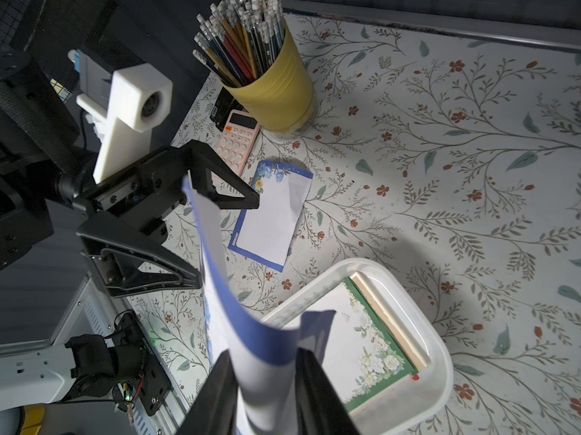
Would the stationery paper near (x=281, y=182) be too far away for the gripper fingertips to reach if they can move at most 28 in in a straight line? (yes/no) Answer: no
Is the stationery paper near (x=281, y=182) at a smaller or larger distance from the camera than the white storage box near (x=411, y=400)? Say closer or farther. Answer: farther
The stationery paper near (x=281, y=182) won't move. To reach it, does the white storage box near (x=411, y=400) go up or down in the image? Answer: up
To reach the white storage box near (x=411, y=400), does the stationery paper near (x=281, y=182) need to go left or right, judging by the image? Answer: right
